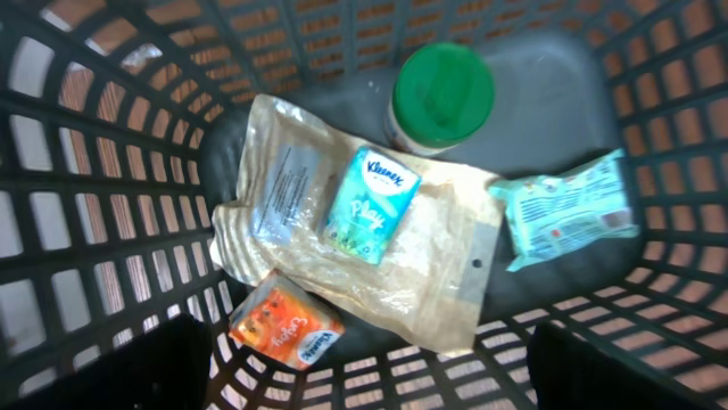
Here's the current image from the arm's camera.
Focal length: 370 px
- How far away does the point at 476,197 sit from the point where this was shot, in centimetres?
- around 31.6 centimetres
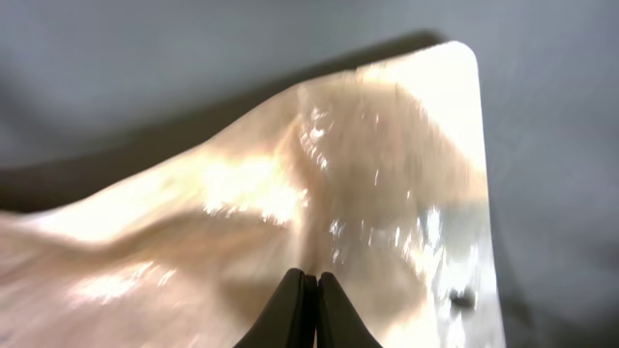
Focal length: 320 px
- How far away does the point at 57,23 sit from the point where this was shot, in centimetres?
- around 8.9 centimetres
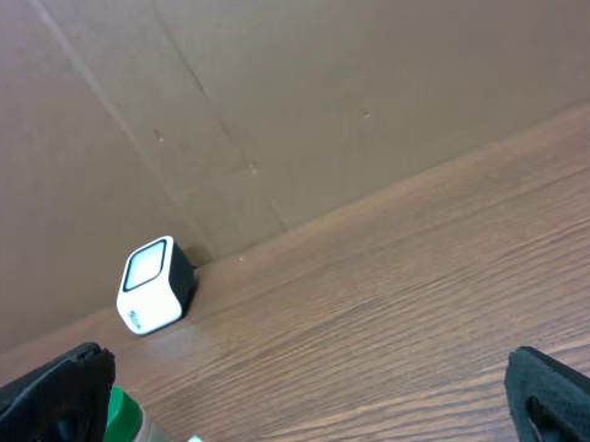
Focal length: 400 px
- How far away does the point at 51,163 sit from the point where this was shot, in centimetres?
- around 66.7 centimetres
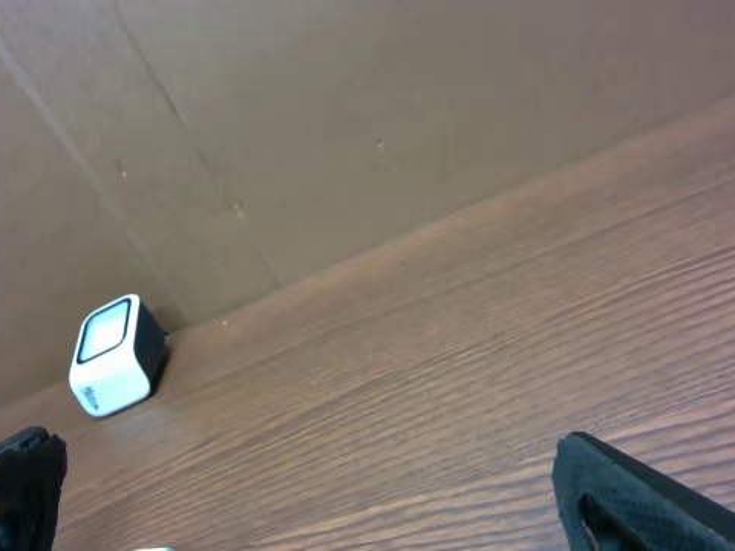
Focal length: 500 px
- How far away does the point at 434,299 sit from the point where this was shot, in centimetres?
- around 48.2 centimetres
